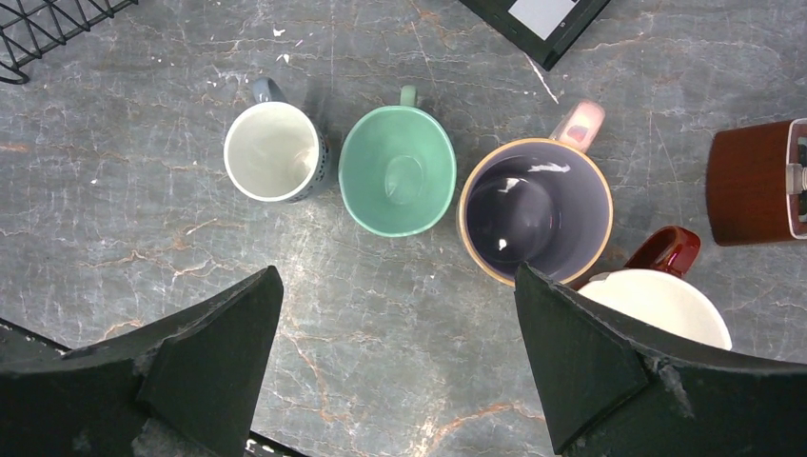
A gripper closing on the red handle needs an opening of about 3.7 cm.
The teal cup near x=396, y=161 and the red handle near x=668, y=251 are 21.3 cm apart.
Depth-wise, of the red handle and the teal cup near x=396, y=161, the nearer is the red handle.
